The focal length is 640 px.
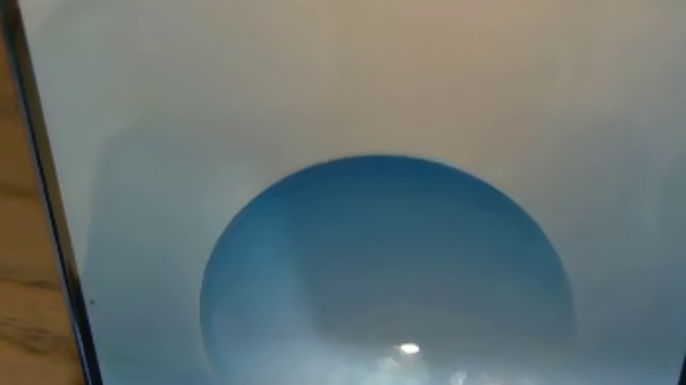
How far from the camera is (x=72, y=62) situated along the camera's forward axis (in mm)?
68

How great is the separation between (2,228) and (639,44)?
3.05 inches

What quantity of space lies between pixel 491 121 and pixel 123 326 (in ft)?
0.162

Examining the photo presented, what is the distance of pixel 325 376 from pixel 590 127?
0.042 m

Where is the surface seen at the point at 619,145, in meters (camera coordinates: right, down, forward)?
(0.028, -0.005, 0.063)

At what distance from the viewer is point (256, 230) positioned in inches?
2.81

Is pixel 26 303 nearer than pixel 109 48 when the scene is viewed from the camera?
No

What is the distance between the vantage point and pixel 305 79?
6.5cm

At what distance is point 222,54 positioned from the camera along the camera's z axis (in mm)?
65

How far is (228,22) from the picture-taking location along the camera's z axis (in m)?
0.064

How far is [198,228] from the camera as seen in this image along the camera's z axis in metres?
0.072

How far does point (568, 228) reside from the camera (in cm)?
6.7

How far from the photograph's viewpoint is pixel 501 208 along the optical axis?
67 mm

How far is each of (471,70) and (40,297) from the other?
0.064 metres

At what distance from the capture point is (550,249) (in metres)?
0.068

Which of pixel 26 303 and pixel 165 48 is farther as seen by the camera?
pixel 26 303

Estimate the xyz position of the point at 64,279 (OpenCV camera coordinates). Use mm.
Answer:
(-32, 10, 78)

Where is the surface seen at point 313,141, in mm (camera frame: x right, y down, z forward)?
(-3, -5, 67)

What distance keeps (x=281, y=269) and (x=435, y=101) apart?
1.00 inches

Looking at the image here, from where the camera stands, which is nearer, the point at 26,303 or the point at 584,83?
the point at 584,83
